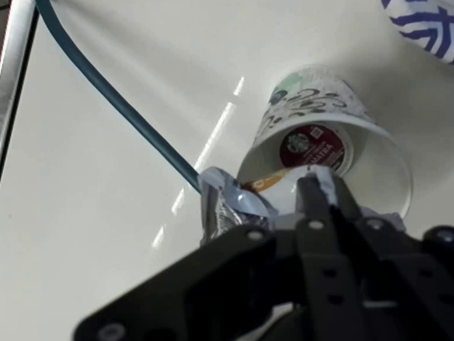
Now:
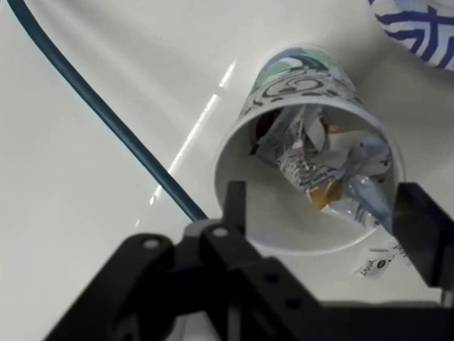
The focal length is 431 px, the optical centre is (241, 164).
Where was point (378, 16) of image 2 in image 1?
[392, 19]
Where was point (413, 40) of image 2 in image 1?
[427, 39]
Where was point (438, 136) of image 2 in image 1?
out of view
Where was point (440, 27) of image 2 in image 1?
[452, 26]
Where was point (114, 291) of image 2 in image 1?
on the gripper
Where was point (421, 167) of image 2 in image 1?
[439, 164]
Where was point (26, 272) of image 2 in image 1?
[60, 286]
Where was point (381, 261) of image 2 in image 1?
hidden
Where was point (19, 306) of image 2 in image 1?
[53, 321]
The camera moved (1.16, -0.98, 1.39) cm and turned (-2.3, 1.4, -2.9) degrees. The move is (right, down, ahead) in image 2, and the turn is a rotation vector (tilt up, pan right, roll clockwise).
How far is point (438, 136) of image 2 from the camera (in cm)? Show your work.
Same point in image 1: out of view, so can't triangulate
Depth ≈ 30.2 cm
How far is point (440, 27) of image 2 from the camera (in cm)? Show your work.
Same point in image 1: (452, 26)
Lens distortion: small
Without the rotation = (452, 26) rotated by (2.3, -1.4, 2.9) degrees = (449, 19)
Disparity in x = 449 - 440 = 9 px, too small to triangulate
Depth ≈ 24.2 cm
